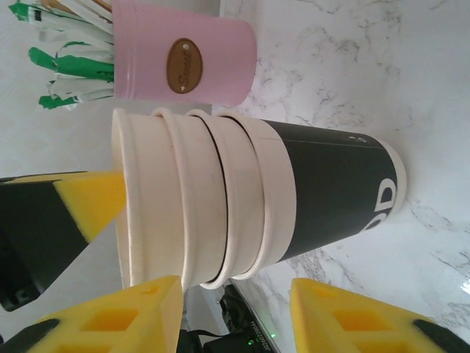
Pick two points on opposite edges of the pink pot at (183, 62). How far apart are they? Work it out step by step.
Real size ≈ 15.4 cm
Edge pixels: (114, 48), (256, 57)
Size in pixels = √((256 - 114)² + (57 - 48)²) = 142 px
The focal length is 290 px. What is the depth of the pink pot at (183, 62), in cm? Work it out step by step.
Distance from the camera = focal length × real size / size in pixels = 290 × 15.4 / 142 = 31.5 cm
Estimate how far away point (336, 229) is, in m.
0.15
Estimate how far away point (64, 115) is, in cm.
44.7
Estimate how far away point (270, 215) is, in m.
0.12
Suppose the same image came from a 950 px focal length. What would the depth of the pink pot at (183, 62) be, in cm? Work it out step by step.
Distance from the camera = focal length × real size / size in pixels = 950 × 15.4 / 142 = 103.0 cm
